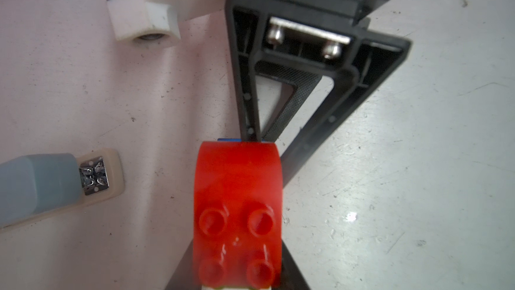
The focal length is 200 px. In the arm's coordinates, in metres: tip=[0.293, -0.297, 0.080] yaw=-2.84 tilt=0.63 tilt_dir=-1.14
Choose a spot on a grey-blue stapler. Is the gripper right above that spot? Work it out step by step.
Grey-blue stapler: pixel (11, 189)
Spot straight below the gripper: (233, 249)
Offset right in the image ≈ -0.129 m
Offset up in the image ≈ 0.026 m
Image right, in the arm's axes = (cos(yaw), sin(yaw)) = (cos(-2.84), sin(-2.84)) = (-0.955, -0.297)
Image up, in the arm's axes = (-sin(yaw), cos(yaw)) = (0.297, -0.955)
Move = offset right × image right + offset up × image up = -0.129 × (-0.955, -0.297) + 0.026 × (0.297, -0.955) = (0.131, 0.013) m
Target = tip + move = (0.293, -0.297) + (0.131, 0.013) = (0.424, -0.284) m
Length of the move = √(0.131² + 0.013²) = 0.132 m
Lined up (within 0.02 m)? 0.132 ≥ 0.02, so no
